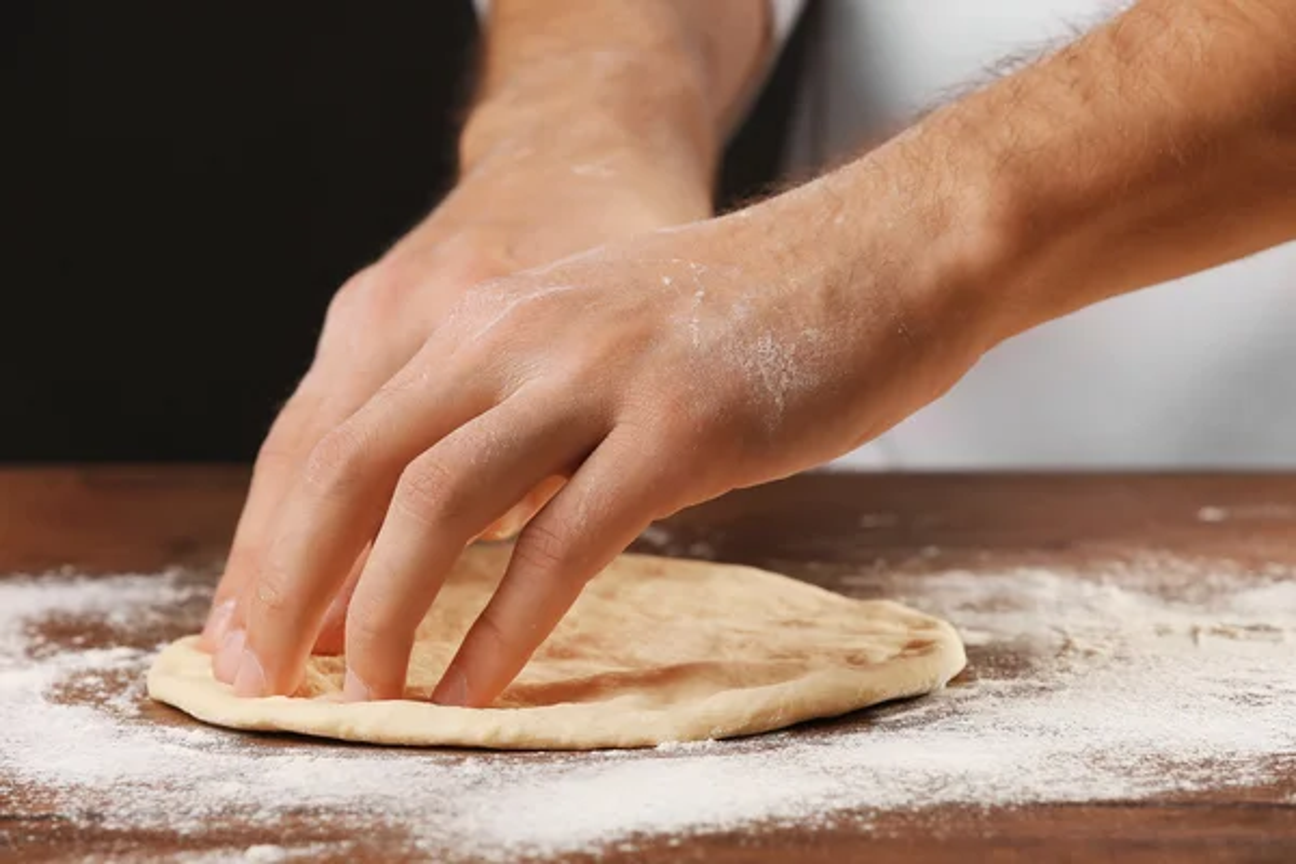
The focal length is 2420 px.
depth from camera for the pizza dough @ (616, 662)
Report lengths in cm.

About 53.5 centimeters.

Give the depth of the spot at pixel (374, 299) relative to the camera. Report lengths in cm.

About 58.6 centimeters.

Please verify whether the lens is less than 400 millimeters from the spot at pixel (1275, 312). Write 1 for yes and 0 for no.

0

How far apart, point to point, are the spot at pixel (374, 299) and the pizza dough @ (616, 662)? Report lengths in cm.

About 11.4 centimeters.

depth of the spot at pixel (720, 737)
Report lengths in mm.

About 479 millimeters.

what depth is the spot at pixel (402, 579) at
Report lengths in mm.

About 480 millimeters.

